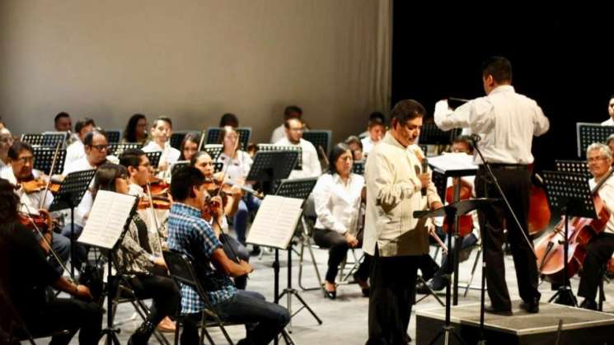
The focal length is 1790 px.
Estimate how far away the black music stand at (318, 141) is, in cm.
2058.2
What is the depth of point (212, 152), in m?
16.289
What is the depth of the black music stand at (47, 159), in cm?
1409.2
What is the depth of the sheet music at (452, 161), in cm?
984.9
